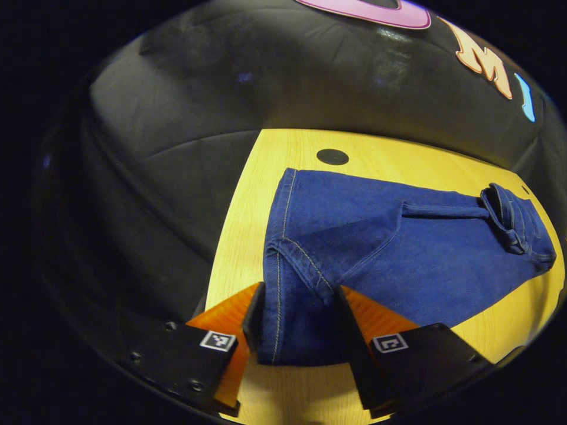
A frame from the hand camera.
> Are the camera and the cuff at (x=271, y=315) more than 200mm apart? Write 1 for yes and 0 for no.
0
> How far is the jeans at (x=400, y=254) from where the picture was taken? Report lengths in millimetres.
Approximately 159mm.
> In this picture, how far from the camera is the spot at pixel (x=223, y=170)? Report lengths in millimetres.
Approximately 438mm.
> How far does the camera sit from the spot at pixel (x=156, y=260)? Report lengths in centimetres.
Approximately 46.0cm.
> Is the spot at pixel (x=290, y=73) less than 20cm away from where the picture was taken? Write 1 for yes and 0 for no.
0
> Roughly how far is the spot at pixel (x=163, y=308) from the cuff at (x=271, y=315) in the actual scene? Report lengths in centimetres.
Approximately 59.4cm.
